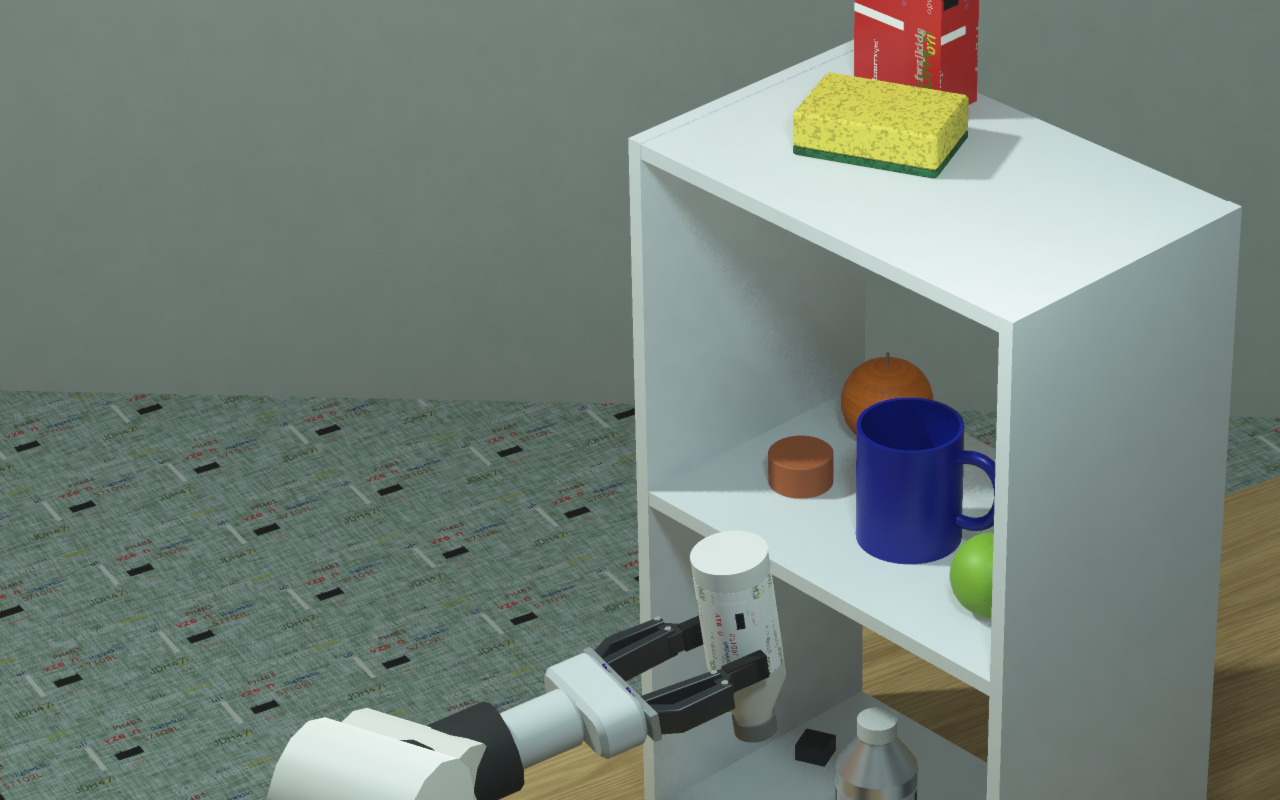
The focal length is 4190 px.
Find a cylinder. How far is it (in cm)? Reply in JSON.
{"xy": [800, 467], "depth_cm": 308.5}
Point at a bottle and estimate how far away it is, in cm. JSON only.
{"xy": [876, 761], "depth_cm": 311.1}
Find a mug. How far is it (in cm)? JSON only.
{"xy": [913, 481], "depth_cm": 298.1}
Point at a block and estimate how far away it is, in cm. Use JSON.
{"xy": [815, 747], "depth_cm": 329.5}
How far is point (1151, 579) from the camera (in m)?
2.956
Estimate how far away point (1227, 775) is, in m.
3.298
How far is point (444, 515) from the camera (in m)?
5.237
